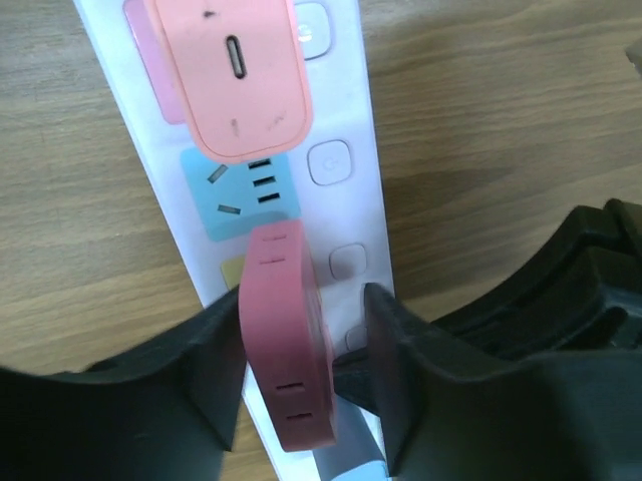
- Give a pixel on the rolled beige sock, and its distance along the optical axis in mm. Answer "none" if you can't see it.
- none
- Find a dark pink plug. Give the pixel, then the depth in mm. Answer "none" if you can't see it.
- (286, 346), 96 millimetres
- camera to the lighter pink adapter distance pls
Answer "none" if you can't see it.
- ~79 millimetres
